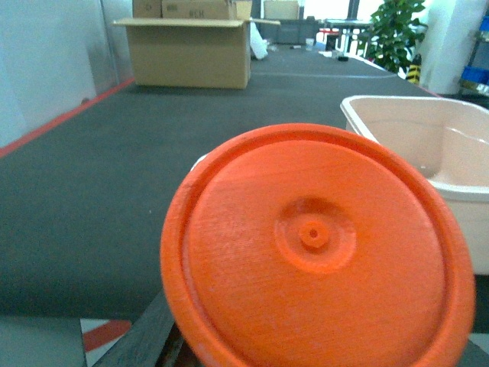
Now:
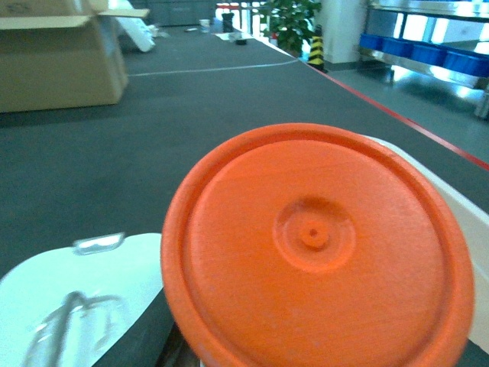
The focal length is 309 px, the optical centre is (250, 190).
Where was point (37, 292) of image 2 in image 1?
hidden
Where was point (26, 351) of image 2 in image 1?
hidden
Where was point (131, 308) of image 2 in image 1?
hidden
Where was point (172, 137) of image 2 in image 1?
[289, 112]
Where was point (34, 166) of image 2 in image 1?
[195, 116]
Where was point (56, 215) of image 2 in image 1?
[216, 141]
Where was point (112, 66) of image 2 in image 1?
[246, 60]
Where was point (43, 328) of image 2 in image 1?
hidden
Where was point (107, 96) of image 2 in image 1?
[238, 82]
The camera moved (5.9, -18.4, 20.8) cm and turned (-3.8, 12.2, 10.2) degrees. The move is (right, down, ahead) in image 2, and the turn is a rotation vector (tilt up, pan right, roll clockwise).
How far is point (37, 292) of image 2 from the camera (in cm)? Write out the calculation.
Same point in image 1: hidden, so can't triangulate
Estimated depth ≈ 37.2 cm
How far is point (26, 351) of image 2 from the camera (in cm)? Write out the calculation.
Same point in image 1: hidden, so can't triangulate
Estimated depth ≈ 31.7 cm
